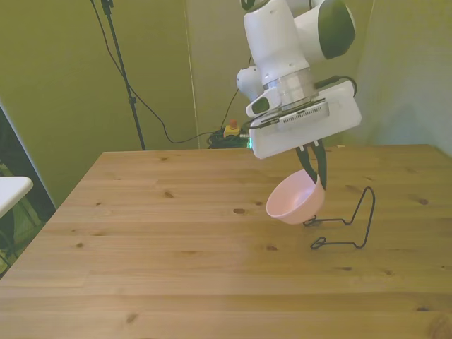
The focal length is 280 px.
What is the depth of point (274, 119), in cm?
50.0
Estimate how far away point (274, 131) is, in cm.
51.2
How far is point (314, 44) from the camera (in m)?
0.504
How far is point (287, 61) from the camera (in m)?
0.459
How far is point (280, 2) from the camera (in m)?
0.454
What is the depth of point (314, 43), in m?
0.503
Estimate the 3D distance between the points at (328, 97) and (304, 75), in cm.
5.9
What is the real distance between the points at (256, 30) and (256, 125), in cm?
15.5
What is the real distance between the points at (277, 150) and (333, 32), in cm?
22.4
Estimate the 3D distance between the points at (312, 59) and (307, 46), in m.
0.029
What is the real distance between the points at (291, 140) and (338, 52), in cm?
18.3
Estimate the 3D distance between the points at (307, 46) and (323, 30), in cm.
3.6
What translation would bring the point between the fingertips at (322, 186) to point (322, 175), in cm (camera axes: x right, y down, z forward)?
-0.6, -2.1, -1.6
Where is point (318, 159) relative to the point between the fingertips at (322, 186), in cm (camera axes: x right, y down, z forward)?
-1.4, -5.1, -2.3
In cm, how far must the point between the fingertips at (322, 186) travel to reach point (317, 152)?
7.0
